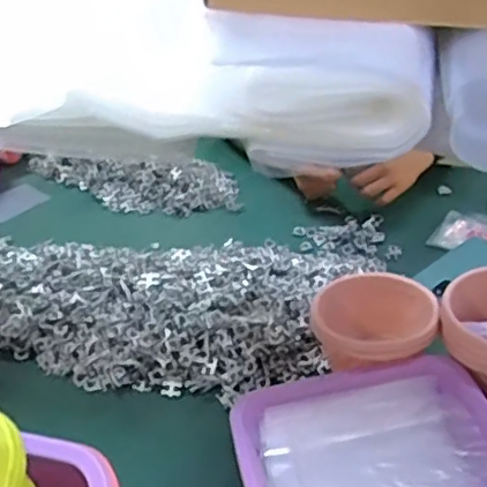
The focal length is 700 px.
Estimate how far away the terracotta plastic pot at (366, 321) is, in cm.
86.2
